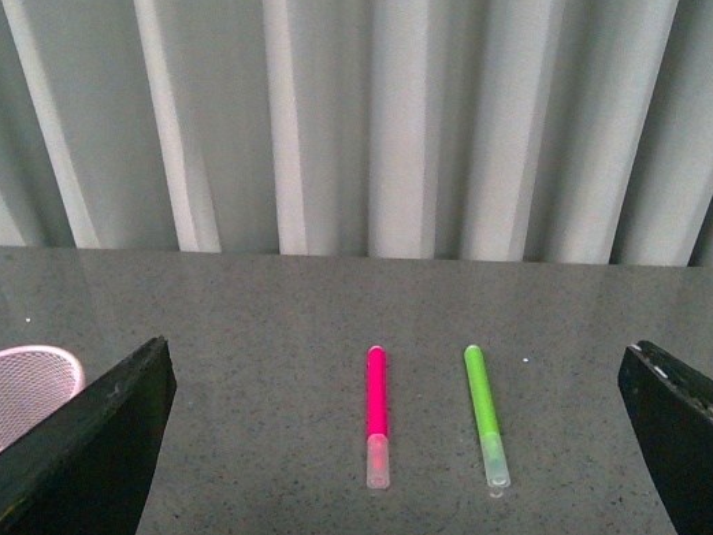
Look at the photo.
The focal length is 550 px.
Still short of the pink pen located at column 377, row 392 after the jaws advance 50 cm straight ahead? no
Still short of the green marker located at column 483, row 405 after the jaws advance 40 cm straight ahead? no
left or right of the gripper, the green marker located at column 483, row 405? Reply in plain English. To grasp the green marker located at column 483, row 405, the jaws have to slide right.
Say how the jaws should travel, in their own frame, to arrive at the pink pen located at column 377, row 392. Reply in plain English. Measured from the fingertips in the gripper's frame, the pink pen located at column 377, row 392 lies 1.9 cm right, 26.6 cm down and 24.6 cm forward.
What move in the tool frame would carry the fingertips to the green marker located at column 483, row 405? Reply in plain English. In the end effector's own frame, reaching the green marker located at column 483, row 405 takes a move of 10.3 cm right, 26.5 cm down and 23.1 cm forward.
